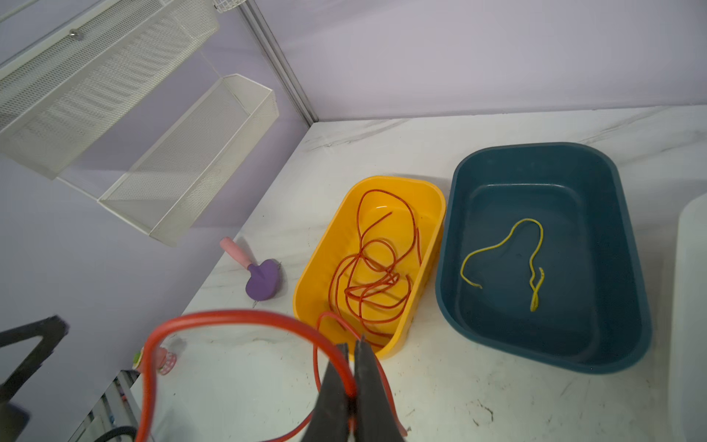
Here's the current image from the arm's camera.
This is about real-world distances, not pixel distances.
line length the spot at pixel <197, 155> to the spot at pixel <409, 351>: 51.7 cm
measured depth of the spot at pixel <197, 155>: 51.3 cm
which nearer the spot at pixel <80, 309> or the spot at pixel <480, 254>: the spot at pixel <480, 254>
